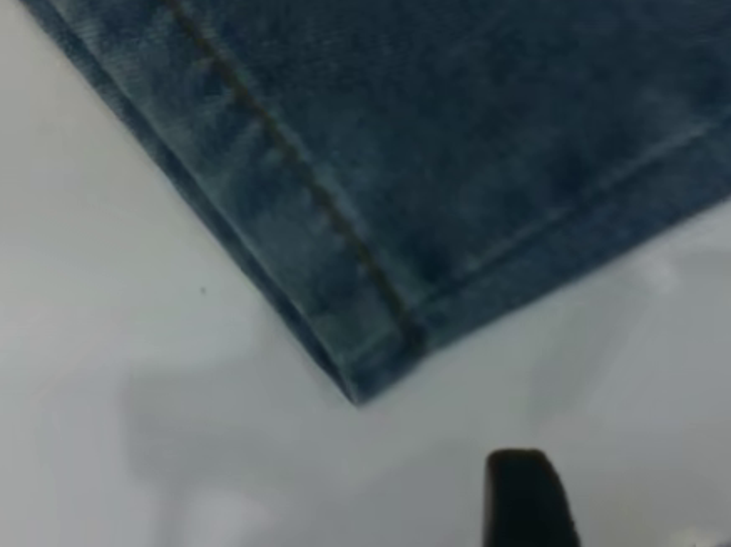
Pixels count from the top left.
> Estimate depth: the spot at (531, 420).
Somewhere near 16.7 centimetres.
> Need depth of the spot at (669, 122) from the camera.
Roughly 15.7 centimetres.
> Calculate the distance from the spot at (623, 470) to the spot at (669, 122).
5.6 centimetres or so.
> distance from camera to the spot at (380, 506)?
Looks like 17.1 centimetres.
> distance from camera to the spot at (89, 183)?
16.2 centimetres.
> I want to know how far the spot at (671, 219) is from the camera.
Roughly 15.9 centimetres from the viewpoint.
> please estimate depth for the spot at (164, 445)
About 17.0 centimetres.
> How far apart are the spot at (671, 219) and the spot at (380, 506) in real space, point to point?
That's roughly 6.6 centimetres.
